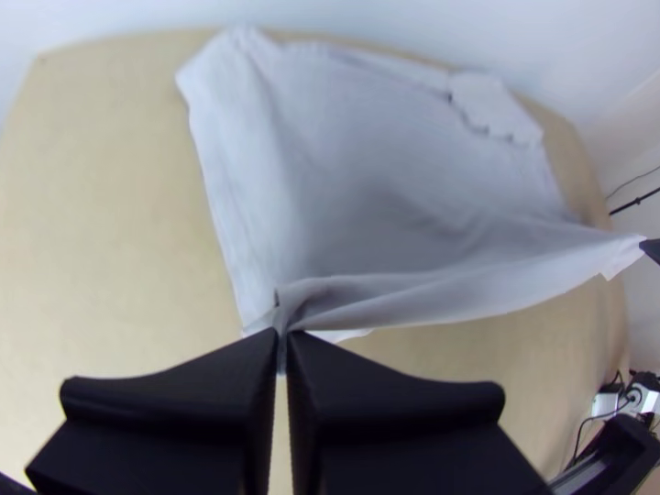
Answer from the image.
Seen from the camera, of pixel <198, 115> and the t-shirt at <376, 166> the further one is the t-shirt at <376, 166>.
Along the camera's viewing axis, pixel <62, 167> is 9 inches out.
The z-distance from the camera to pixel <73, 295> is 8 inches.
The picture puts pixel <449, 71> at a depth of 19 inches.
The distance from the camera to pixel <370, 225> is 12 inches.
